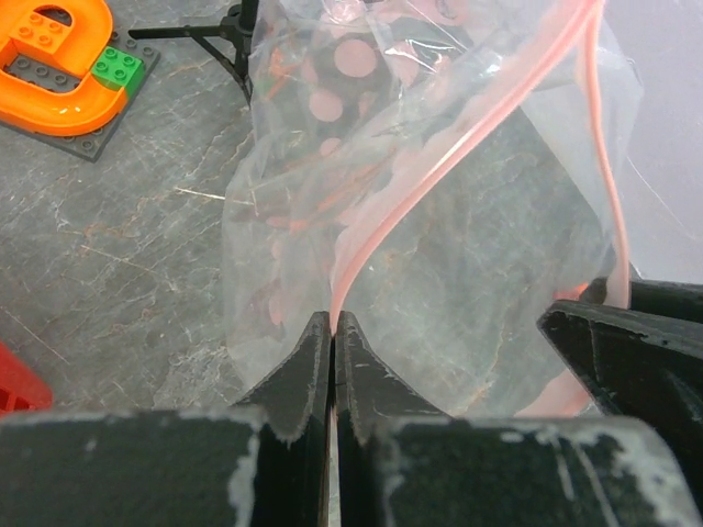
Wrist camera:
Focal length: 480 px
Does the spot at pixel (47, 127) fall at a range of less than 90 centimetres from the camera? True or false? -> True
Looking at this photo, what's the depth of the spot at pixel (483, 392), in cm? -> About 43.6 centimetres
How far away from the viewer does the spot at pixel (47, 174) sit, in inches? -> About 15.0 inches
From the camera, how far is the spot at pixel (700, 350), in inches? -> About 4.2 inches
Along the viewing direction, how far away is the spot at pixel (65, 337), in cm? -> About 35.0 centimetres
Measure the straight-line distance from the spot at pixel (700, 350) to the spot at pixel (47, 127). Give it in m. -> About 0.434 metres
